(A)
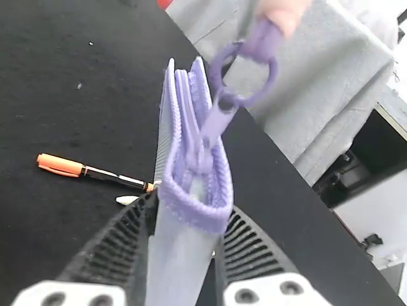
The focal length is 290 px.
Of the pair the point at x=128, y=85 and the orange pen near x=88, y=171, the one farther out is the point at x=128, y=85.
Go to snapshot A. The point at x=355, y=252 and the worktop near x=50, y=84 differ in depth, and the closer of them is the worktop near x=50, y=84.
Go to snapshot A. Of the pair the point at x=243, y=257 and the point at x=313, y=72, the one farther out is the point at x=313, y=72.
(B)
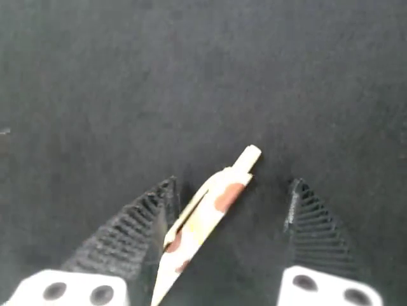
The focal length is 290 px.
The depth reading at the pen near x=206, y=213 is 13.0 cm.
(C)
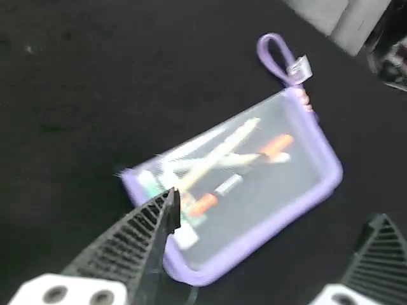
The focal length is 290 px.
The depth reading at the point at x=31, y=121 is 28.7 cm.
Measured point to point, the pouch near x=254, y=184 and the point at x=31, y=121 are 23.7 cm apart.
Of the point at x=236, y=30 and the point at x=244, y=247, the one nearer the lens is the point at x=244, y=247.
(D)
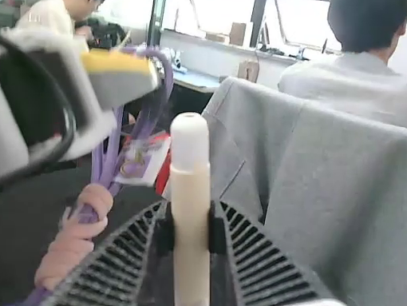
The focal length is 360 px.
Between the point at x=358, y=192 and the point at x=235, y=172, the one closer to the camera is the point at x=358, y=192.
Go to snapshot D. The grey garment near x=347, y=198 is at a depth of 60.0 cm.
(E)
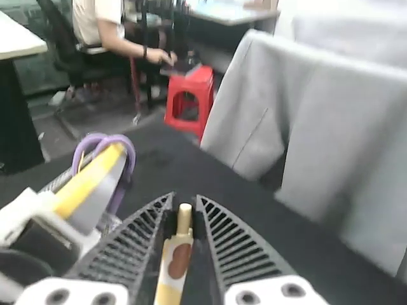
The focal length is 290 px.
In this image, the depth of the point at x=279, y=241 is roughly 49.3 cm.
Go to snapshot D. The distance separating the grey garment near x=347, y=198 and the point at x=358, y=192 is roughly 2.0 cm.
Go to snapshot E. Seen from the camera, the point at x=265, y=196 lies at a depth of 57.7 cm.
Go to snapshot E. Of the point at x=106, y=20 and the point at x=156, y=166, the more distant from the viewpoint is the point at x=106, y=20.
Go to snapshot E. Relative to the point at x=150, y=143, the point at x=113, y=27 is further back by 97.6 cm.
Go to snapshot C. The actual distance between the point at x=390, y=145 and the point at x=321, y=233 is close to 16.1 cm.
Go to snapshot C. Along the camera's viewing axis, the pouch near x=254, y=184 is 31.2 cm out.
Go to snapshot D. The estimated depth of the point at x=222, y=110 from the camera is 73.4 cm.
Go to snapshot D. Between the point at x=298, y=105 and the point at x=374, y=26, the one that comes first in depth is the point at x=298, y=105.
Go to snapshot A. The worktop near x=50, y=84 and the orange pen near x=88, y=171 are 12.5 cm apart.
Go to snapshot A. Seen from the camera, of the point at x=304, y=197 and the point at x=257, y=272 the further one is the point at x=304, y=197.
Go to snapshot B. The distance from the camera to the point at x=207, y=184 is 13.9 cm.
